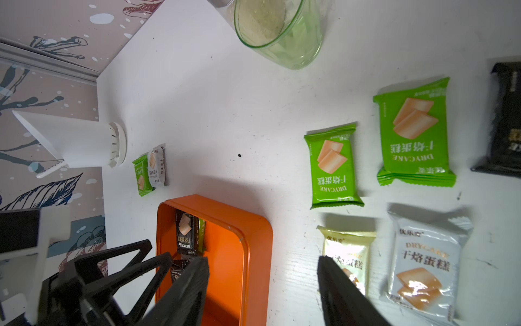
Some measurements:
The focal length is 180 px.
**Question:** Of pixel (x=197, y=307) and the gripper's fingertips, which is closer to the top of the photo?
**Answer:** The gripper's fingertips.

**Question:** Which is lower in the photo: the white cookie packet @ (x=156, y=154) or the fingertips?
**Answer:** The fingertips.

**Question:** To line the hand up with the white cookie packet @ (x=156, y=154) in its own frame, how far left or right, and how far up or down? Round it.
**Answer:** Left: 22 centimeters and down: 7 centimeters.

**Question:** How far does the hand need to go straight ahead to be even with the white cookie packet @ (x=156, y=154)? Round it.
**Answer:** Approx. 28 centimeters.

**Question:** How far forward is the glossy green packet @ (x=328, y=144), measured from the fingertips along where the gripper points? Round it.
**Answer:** Approx. 12 centimeters.

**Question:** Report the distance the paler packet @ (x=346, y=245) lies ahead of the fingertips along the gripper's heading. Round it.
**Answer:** Approx. 7 centimeters.

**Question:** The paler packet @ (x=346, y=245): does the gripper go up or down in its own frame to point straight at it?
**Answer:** Down.

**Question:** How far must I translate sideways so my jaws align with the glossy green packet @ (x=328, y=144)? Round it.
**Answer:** Right: 7 centimeters.

